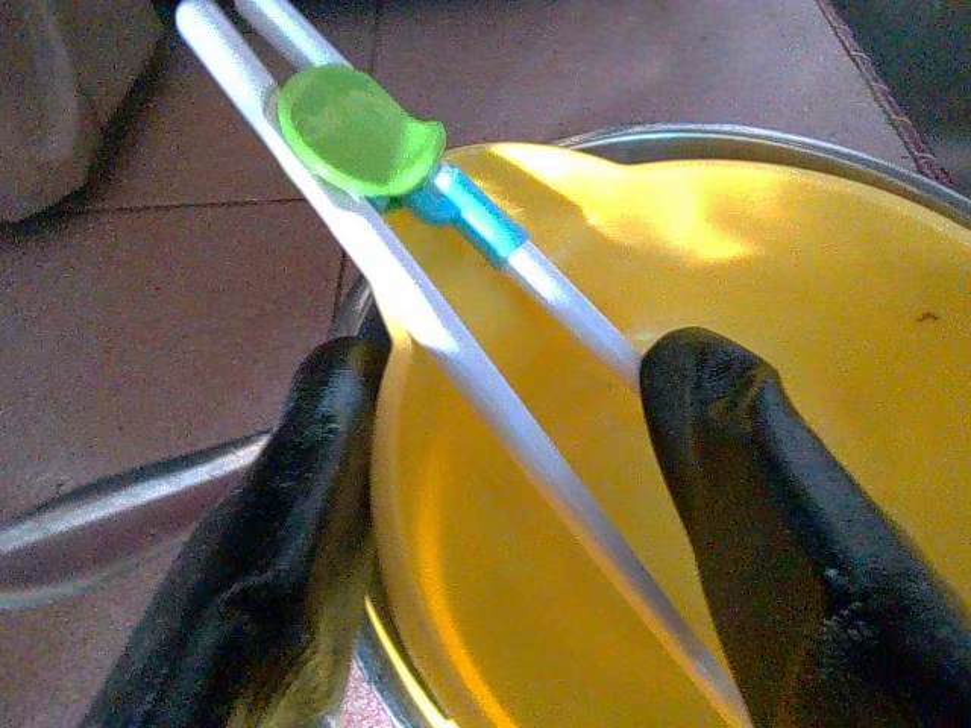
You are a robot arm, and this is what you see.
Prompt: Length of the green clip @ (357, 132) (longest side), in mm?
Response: Physically, the green clip @ (357, 132) is about 30 mm in length.

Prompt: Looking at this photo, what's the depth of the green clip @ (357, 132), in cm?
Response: From the lens, the green clip @ (357, 132) is about 10.6 cm away.

